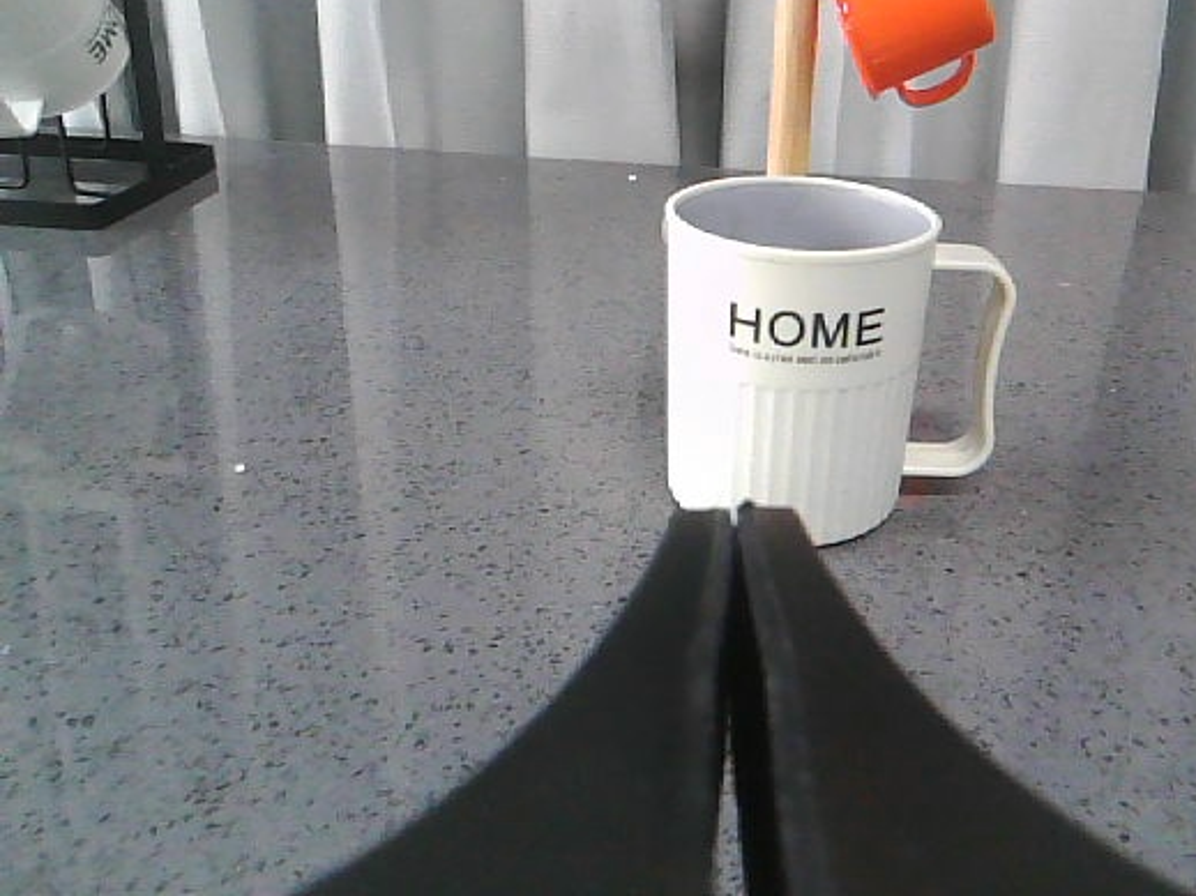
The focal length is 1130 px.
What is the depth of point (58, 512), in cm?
34.5
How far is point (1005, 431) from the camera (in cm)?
42.3
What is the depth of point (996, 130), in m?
0.748
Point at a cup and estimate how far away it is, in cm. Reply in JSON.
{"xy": [796, 275], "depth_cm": 30.6}
